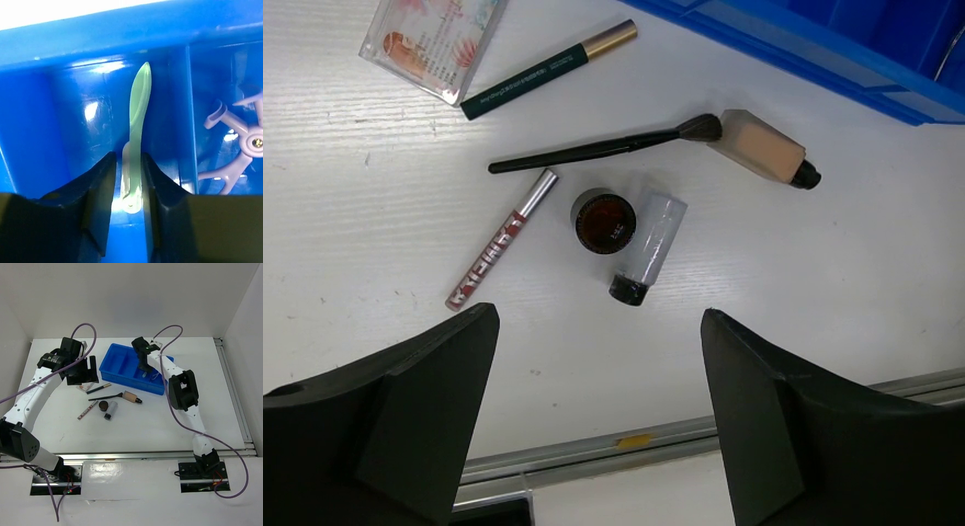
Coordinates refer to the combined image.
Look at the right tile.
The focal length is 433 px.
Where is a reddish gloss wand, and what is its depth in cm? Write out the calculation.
Pixel: (499, 240)
Endpoints: (451, 307), (553, 172)
Size in the image = sqrt((553 - 451)**2 + (307 - 172)**2) = 169 px
Actual size ~ 13.1 cm
Distance from the camera = focal length * actual size / size in the image = 433 * 13.1 / 169 = 33.6 cm
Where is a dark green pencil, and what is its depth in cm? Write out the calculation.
Pixel: (548, 72)
Endpoints: (463, 113), (635, 26)
Size in the image = sqrt((635 - 463)**2 + (113 - 26)**2) = 193 px
Actual size ~ 13.2 cm
Distance from the camera = focal length * actual size / size in the image = 433 * 13.2 / 193 = 29.6 cm
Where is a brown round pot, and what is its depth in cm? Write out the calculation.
Pixel: (603, 219)
Endpoints: (589, 250), (617, 195)
Size in the image = sqrt((617 - 589)**2 + (250 - 195)**2) = 62 px
Actual size ~ 4.5 cm
Distance from the camera = focal length * actual size / size in the image = 433 * 4.5 / 62 = 31.4 cm
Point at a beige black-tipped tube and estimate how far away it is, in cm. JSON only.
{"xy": [763, 148], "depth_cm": 32.7}
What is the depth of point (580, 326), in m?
0.374
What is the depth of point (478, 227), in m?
0.326
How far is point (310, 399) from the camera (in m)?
0.067
